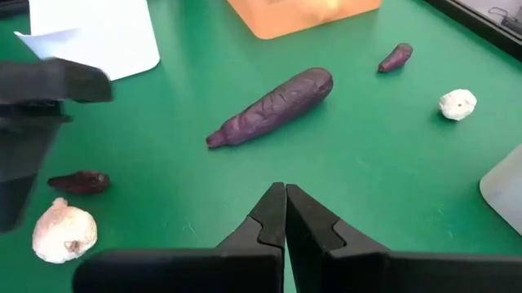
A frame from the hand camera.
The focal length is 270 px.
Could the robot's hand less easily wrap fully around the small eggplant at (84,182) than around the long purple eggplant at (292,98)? no
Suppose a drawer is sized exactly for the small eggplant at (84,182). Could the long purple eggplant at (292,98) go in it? no
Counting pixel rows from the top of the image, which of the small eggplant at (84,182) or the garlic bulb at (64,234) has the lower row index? the small eggplant
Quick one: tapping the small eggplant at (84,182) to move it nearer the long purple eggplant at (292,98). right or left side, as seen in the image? left
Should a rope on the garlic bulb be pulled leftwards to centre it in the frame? no
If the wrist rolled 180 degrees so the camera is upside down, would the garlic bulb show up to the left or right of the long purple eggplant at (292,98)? right
